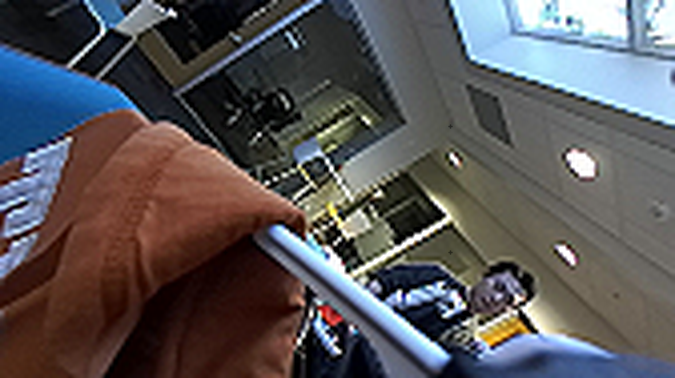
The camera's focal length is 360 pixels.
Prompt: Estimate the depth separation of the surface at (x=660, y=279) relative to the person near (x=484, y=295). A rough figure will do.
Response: 1.0 m

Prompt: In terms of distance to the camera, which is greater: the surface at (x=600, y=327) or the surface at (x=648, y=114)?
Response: The surface at (x=600, y=327)

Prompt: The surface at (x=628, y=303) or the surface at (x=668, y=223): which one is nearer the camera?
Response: The surface at (x=668, y=223)

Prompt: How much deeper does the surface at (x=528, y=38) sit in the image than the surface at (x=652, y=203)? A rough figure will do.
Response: 0.8 m

